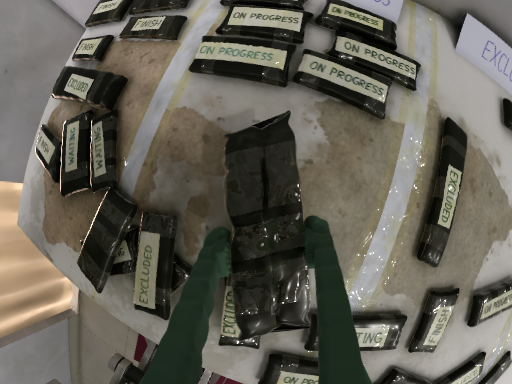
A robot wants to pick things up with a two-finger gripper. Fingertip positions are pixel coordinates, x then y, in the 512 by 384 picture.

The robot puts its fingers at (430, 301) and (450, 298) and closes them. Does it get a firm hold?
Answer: No

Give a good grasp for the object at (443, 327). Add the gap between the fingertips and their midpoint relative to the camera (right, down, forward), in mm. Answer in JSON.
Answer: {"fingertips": [[409, 314], [453, 317]], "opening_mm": 79, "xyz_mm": [213, 149, 197]}

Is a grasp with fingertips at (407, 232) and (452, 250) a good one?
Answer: No

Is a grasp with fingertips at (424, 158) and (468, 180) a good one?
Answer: Yes

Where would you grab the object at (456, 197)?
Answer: [[416, 193], [465, 204]]

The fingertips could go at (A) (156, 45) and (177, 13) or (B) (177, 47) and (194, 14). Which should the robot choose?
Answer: A

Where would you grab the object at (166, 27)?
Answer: [[142, 45], [162, 14]]

